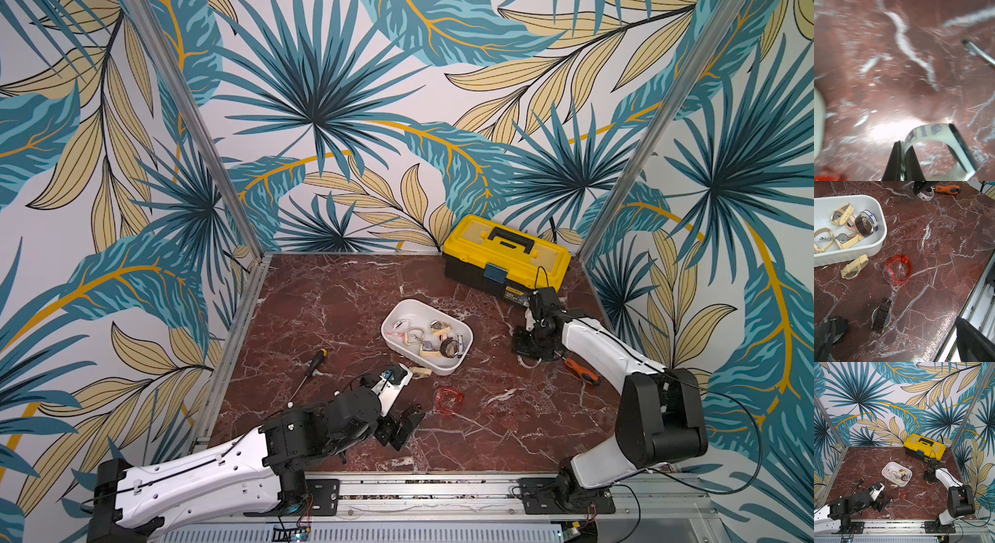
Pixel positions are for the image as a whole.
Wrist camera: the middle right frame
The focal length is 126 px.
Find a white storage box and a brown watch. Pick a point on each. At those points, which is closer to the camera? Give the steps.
White storage box: pixel (824, 260), depth: about 27.9 cm
Brown watch: pixel (882, 314), depth: about 21.4 cm
Depths: 21.4 < 27.9
Closer to the camera: brown watch
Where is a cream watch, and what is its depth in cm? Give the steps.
Position in the image: (854, 267)
Edges: (841, 277), (868, 259)
Apparent span = sqrt((868 - 841)^2 + (277 - 259)^2) = 32 px
Physical span: about 7.5 cm
Distance = focal length * physical span / apparent span = 126 * 7.5 / 32 = 29.5 cm
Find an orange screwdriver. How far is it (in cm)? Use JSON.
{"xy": [948, 189], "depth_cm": 48.6}
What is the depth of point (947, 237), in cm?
39.5
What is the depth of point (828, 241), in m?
0.335
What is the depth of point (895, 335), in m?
0.254
